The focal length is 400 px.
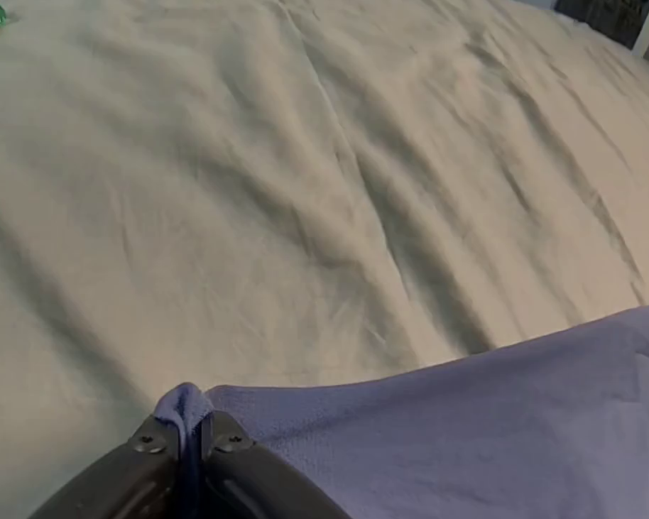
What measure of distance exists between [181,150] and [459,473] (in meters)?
0.190

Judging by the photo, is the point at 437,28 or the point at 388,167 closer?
the point at 388,167

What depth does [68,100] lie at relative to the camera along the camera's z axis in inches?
7.52

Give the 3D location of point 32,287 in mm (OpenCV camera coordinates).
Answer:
(-109, 12, 125)

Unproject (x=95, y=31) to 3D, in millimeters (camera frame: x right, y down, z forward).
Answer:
(-167, -182, 246)

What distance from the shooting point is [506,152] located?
0.880 ft

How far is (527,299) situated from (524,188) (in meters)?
0.088

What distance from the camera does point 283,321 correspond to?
0.494ft

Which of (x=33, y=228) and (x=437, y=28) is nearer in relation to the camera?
(x=33, y=228)

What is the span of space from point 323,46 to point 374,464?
0.934 ft

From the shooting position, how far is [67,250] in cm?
13.9

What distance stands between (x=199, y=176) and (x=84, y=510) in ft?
0.502

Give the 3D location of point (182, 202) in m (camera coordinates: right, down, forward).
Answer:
(-0.062, -0.025, 0.169)

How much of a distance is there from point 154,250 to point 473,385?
0.140m

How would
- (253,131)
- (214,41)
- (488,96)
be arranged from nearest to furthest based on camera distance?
(253,131) < (214,41) < (488,96)

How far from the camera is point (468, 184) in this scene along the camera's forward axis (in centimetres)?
23.1

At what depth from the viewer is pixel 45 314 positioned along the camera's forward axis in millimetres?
122

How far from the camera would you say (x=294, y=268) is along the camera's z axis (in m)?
0.165

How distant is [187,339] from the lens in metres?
0.135

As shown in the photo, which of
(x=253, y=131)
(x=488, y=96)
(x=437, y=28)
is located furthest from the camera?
(x=437, y=28)

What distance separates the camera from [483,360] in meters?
0.160

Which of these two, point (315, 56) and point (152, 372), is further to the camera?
point (315, 56)

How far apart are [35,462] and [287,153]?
0.178 metres
